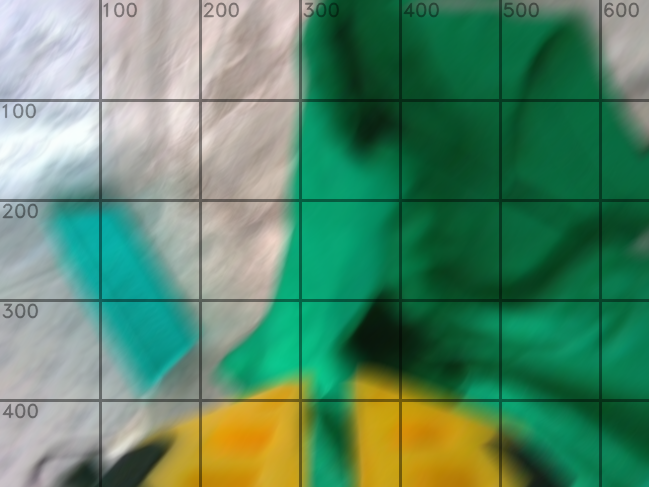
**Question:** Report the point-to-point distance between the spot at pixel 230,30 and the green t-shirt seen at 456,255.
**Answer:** 195mm

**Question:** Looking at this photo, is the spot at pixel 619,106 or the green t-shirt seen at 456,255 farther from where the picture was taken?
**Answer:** the green t-shirt seen at 456,255

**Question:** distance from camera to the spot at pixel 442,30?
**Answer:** 140mm

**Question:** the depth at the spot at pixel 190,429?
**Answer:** 67mm

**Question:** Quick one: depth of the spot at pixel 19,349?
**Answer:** 763mm

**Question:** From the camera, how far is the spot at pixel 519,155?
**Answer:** 142mm

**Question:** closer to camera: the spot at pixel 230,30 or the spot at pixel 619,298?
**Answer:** the spot at pixel 619,298

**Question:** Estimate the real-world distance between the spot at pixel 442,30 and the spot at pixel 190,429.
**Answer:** 145mm

